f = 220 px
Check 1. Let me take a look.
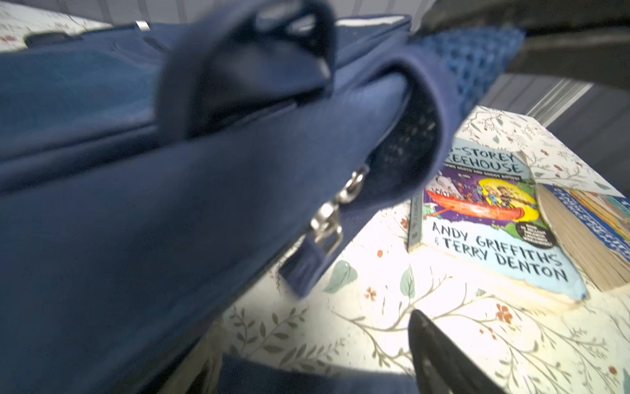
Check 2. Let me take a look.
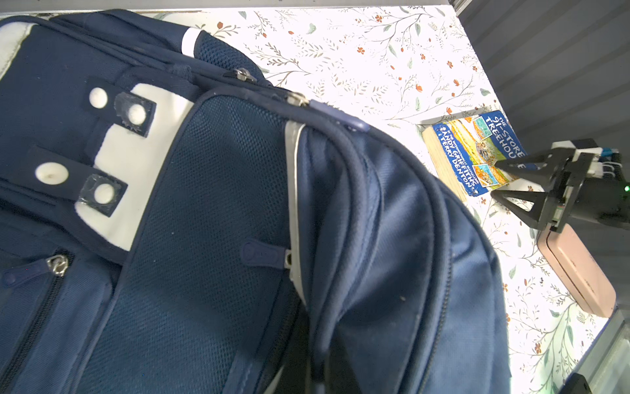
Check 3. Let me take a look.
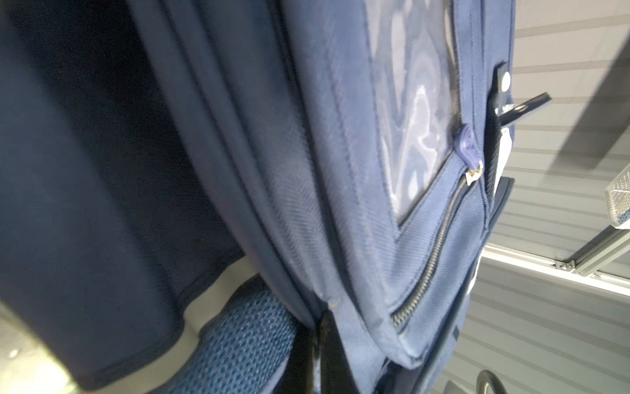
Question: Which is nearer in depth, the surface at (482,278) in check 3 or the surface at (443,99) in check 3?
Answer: The surface at (443,99) in check 3.

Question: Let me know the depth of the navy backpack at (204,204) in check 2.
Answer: 12.7 cm.

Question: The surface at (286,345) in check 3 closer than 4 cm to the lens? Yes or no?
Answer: No.

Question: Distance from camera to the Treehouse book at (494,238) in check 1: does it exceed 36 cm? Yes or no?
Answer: No.

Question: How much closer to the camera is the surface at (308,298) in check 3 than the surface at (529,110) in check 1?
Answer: 45.8 cm.

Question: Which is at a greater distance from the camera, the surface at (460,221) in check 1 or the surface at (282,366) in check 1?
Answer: The surface at (460,221) in check 1.

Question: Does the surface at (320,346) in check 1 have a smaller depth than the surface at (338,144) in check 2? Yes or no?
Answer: No.

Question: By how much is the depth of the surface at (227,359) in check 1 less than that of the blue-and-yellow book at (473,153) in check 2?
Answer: 24.6 cm.

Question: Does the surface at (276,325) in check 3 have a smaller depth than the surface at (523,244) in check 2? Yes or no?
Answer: Yes.

